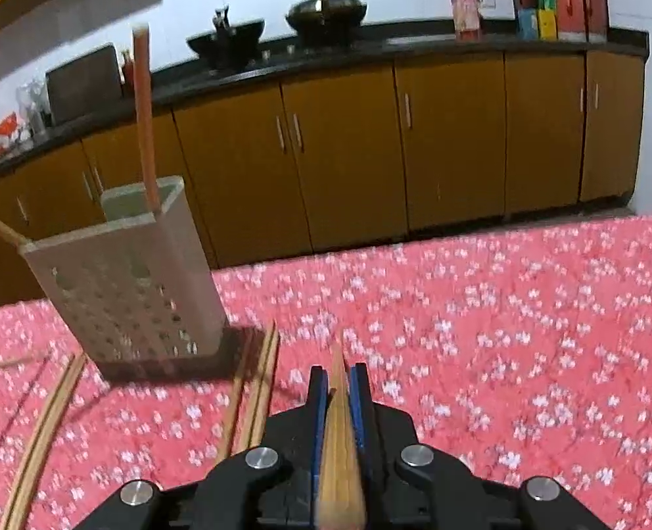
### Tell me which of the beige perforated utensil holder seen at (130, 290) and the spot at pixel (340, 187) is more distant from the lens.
It's the spot at pixel (340, 187).

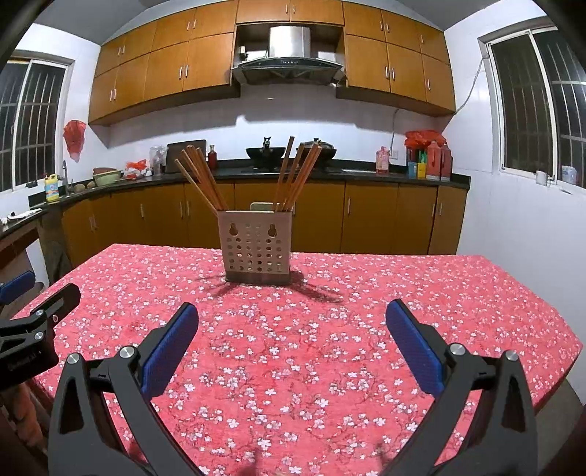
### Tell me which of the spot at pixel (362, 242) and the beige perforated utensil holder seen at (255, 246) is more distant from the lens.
It's the spot at pixel (362, 242).

